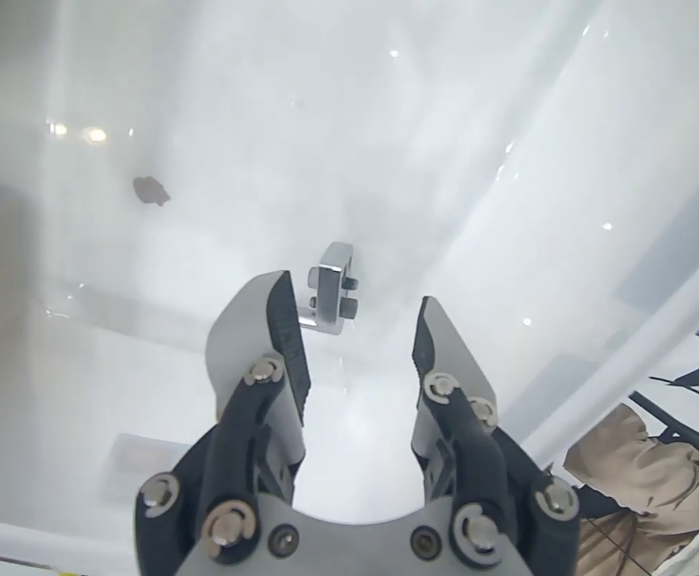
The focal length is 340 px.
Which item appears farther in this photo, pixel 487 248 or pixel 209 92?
pixel 487 248

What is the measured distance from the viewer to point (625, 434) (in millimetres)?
598

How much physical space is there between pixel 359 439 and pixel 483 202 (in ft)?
0.42

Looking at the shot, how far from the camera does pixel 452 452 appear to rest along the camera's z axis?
7.3 cm

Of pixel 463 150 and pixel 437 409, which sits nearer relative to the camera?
pixel 437 409

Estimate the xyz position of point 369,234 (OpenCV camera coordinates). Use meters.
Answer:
(0.009, -0.024, 0.154)

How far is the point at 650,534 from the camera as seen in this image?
66.0 cm

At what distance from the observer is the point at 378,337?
0.607 ft

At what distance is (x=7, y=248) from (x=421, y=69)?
172 millimetres

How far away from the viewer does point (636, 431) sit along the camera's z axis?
0.60 m

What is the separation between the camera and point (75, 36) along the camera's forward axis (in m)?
0.10

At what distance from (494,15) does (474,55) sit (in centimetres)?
1.3

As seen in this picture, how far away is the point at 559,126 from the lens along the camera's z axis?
13.9 centimetres

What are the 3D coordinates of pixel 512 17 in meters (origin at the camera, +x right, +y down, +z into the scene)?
(0.057, -0.095, 0.120)

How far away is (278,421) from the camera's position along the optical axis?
3.39 inches

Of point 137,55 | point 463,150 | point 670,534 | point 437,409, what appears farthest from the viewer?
point 670,534

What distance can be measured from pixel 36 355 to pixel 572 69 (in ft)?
0.80

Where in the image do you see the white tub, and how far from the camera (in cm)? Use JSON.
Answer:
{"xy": [386, 106], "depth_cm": 12.9}
